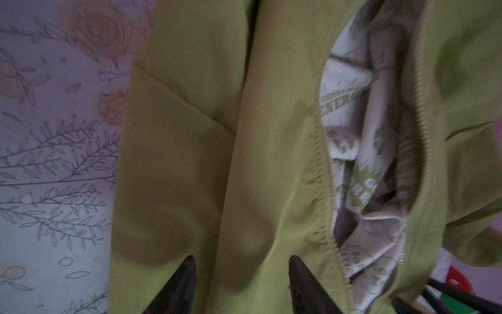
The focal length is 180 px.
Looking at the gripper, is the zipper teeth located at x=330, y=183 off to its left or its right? Right
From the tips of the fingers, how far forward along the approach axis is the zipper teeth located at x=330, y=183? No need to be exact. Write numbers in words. Five centimetres
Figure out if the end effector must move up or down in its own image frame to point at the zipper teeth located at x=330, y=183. Up
